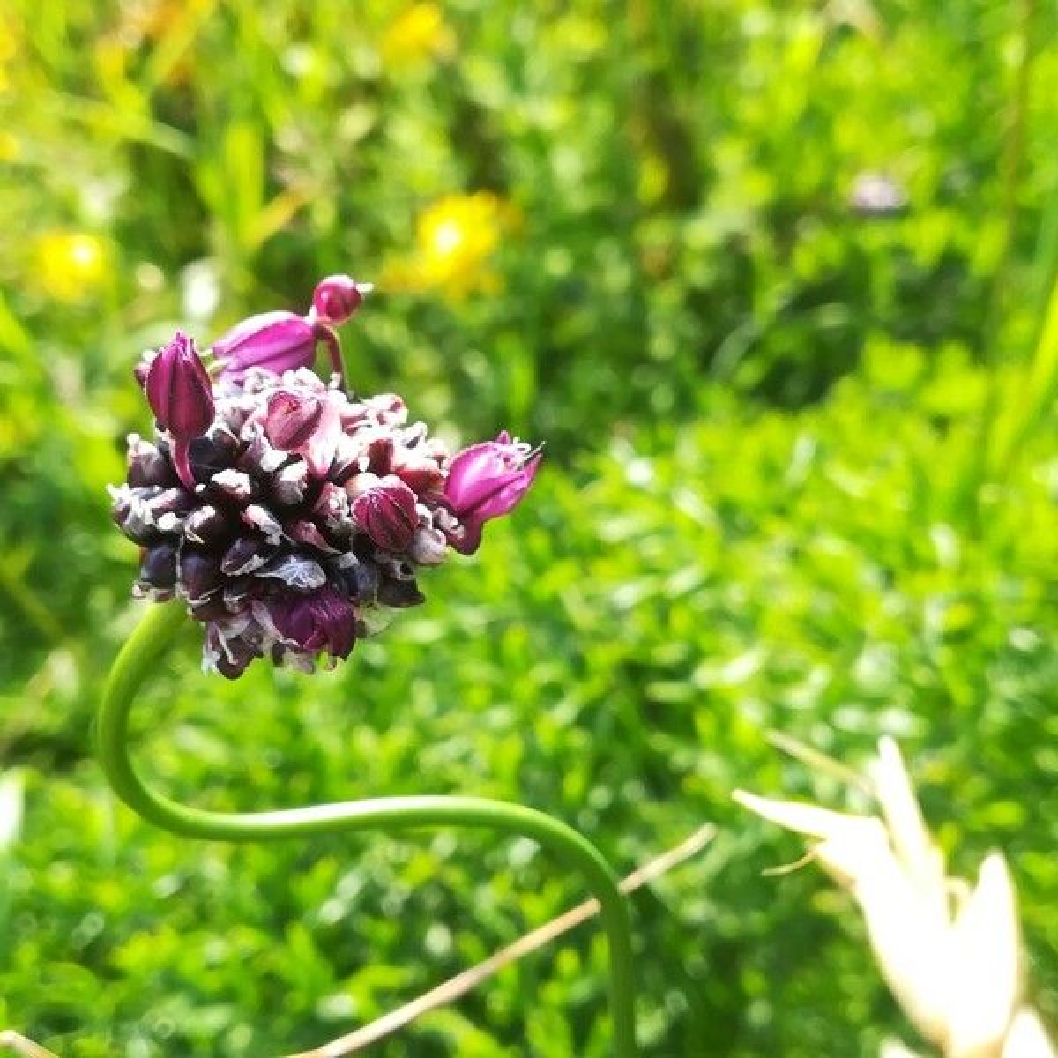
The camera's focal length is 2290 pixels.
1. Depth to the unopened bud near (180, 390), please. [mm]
About 165 mm
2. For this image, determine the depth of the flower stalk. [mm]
About 173 mm
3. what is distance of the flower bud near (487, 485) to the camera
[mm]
About 173 mm
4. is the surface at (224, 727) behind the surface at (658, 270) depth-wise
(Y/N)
N
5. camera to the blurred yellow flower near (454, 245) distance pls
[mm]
About 367 mm
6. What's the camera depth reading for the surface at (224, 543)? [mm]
About 167 mm
